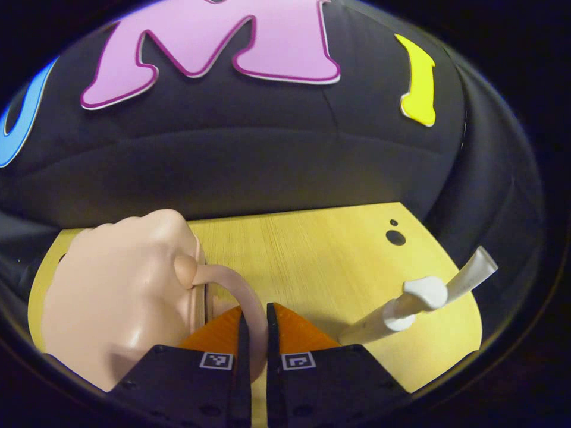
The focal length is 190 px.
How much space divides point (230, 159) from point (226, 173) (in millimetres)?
33

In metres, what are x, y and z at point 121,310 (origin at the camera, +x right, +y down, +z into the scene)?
(-0.111, 0.077, 0.079)

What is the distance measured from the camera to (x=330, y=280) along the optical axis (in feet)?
1.090

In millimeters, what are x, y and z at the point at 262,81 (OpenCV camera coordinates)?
(-24, -205, 200)

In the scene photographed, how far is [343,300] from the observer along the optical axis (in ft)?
0.977

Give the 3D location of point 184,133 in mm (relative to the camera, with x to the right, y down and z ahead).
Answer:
(-143, -136, 230)

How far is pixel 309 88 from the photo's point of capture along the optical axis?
225 millimetres

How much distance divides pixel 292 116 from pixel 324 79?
0.090m

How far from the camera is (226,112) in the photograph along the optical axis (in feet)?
0.746

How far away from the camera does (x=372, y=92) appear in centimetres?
24.7

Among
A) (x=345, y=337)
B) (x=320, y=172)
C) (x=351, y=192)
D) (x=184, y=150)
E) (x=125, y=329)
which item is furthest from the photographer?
(x=351, y=192)

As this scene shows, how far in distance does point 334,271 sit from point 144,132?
0.423 m

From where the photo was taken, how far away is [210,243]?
377 millimetres

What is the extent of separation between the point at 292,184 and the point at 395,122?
0.276m

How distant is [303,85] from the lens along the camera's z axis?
8.61 inches

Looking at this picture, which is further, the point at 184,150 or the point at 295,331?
the point at 184,150

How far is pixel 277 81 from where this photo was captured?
0.206m

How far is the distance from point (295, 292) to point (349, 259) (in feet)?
0.460

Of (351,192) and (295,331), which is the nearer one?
(295,331)

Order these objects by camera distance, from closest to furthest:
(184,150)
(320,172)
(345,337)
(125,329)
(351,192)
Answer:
(125,329) → (345,337) → (184,150) → (320,172) → (351,192)

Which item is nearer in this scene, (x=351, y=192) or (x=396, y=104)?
(x=396, y=104)

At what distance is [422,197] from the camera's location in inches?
22.21

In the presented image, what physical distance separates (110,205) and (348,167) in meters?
0.515
